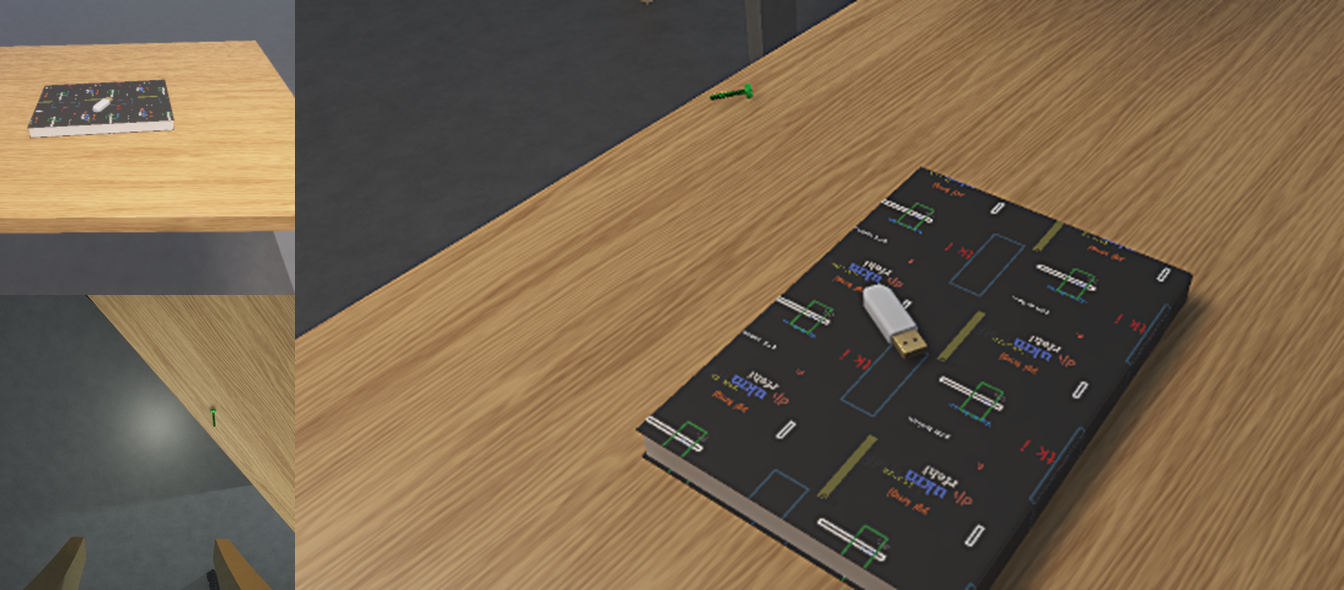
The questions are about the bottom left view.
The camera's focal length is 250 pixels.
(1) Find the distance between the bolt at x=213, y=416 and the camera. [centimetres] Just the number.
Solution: 40.5
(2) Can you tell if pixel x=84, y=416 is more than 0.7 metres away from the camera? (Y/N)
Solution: Y
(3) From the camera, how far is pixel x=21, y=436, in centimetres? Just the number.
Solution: 116.5
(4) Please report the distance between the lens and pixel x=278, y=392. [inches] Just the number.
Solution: 15.6
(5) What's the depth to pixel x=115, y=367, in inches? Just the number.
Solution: 41.8
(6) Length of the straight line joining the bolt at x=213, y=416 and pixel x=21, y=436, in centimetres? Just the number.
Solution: 102.2
